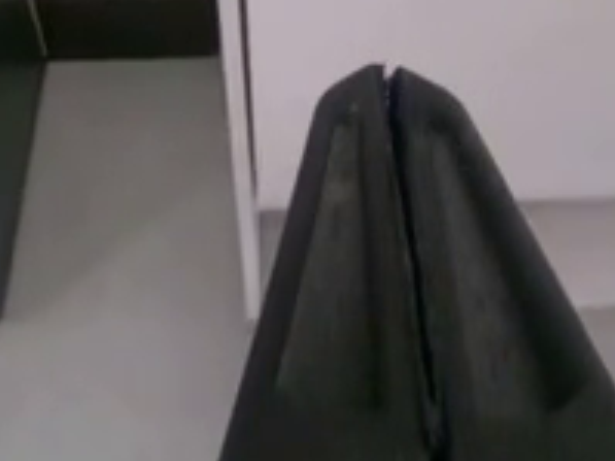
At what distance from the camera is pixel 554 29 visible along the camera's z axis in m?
0.527

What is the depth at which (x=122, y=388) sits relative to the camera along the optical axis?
0.729 m

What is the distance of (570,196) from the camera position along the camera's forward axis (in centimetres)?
64.3

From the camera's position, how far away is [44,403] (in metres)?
0.720

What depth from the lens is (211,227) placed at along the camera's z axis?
81.0 cm

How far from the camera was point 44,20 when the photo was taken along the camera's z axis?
881mm
